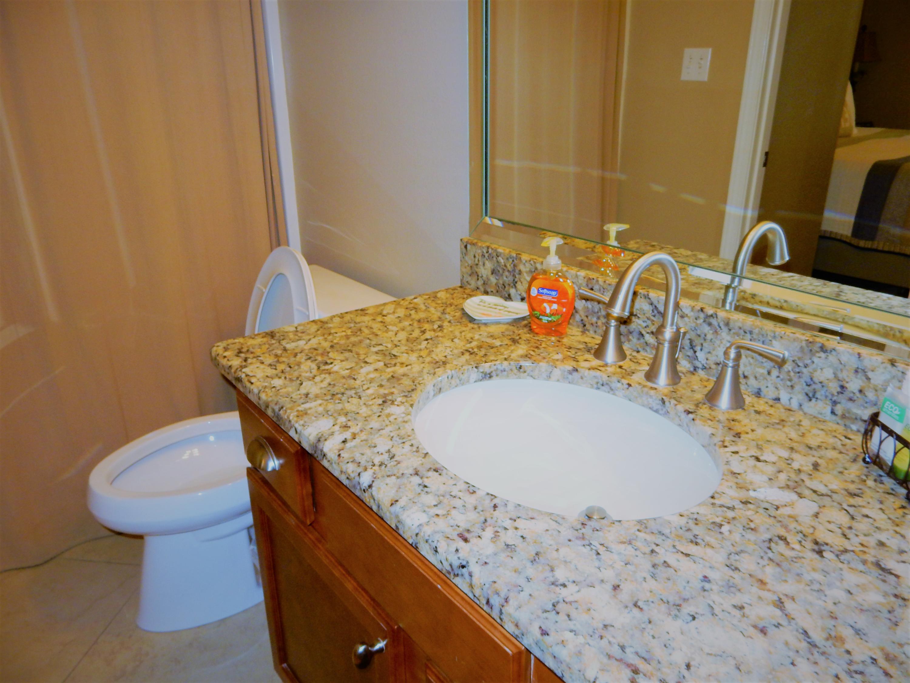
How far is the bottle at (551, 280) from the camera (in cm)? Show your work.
Edge pixels: (551, 236), (551, 336)
Physical size ≈ 17.4 cm
Apparent size = 336 − 236 = 100 px
Focal length ≈ 660 px
Depth = focal length × physical size ÷ apparent size = 660 × 17.4 ÷ 100 = 114.8 cm
